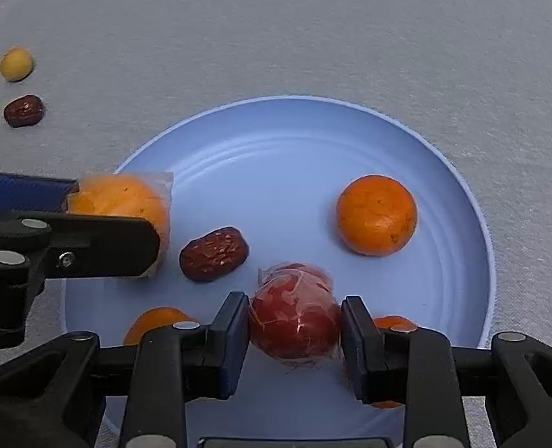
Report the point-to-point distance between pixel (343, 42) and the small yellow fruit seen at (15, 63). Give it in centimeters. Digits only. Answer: 26.3
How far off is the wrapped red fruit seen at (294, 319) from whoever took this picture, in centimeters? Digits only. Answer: 13.5
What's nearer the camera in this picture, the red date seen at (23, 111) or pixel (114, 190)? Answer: pixel (114, 190)
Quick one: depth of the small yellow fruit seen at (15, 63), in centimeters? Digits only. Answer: 34.5
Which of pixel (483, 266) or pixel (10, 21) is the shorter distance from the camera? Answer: pixel (483, 266)
